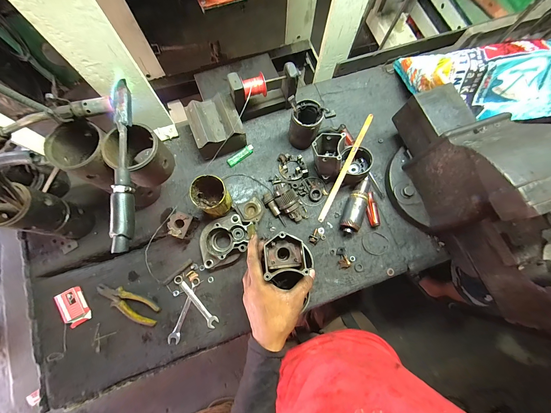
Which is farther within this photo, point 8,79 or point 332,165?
point 8,79

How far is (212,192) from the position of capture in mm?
577

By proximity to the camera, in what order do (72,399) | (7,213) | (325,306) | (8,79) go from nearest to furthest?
(7,213) → (72,399) → (325,306) → (8,79)

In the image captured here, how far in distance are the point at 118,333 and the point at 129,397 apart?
0.995m

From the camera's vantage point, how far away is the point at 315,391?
15.77 inches

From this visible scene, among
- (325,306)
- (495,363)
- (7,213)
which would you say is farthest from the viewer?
(495,363)

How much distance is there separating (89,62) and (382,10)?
100.3 cm

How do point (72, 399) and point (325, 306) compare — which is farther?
point (325, 306)

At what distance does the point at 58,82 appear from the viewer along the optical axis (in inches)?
61.15

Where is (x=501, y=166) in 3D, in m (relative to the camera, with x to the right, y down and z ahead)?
(0.352, -0.063, 0.361)

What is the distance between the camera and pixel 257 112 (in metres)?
0.646

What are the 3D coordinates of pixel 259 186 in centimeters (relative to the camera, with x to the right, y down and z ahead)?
(-4.3, -5.4, 61.2)

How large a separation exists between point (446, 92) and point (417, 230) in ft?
1.060

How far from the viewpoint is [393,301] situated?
1405 millimetres

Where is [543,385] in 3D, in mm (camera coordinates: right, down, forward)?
(1412, 943, 1222)

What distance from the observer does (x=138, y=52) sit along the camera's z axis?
2.756 ft

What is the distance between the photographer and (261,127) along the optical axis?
65.6 centimetres

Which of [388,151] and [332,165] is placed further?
[388,151]

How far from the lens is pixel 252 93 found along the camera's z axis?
549 mm

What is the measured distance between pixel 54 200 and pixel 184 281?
31.0cm

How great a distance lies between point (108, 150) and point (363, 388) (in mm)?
547

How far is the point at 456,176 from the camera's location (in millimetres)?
459

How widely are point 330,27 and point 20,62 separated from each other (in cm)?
185.6
